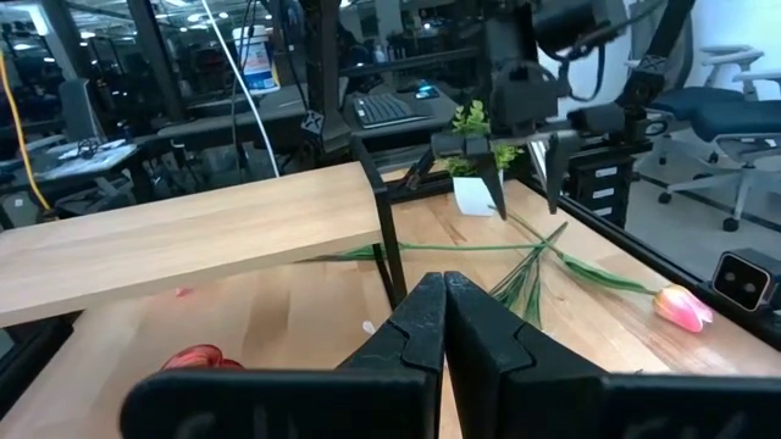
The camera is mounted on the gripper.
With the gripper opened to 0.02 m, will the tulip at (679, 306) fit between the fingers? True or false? false
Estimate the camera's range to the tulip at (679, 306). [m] From the viewpoint of this photo, the tulip at (679, 306) is 0.364 m away.
